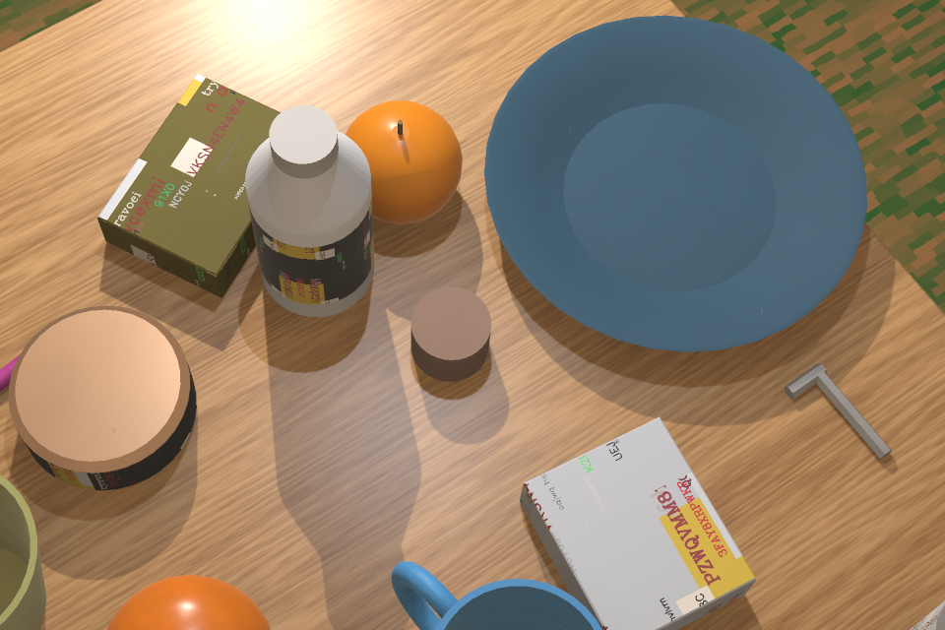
the plate at (x=675, y=183) width, estimated (millimetres):
197
required jaw opening for the can at (x=103, y=398) (millimetres):
84
the bottle at (x=311, y=214) grasp width (millimetres):
56
range to the box at (x=193, y=188) (millimetres):
811
